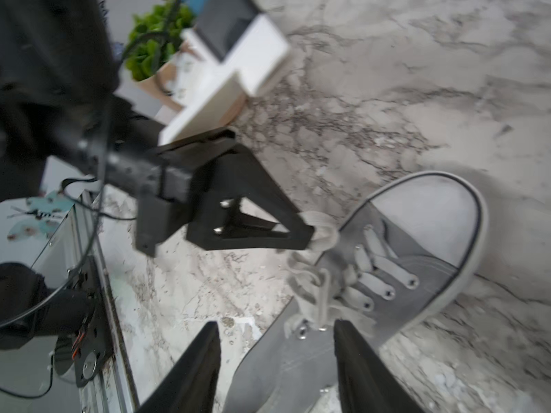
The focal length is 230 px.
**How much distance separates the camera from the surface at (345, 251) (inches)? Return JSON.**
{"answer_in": 7.6}

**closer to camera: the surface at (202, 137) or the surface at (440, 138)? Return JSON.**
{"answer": "surface at (202, 137)"}

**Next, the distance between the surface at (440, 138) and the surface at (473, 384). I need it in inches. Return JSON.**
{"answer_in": 7.2}

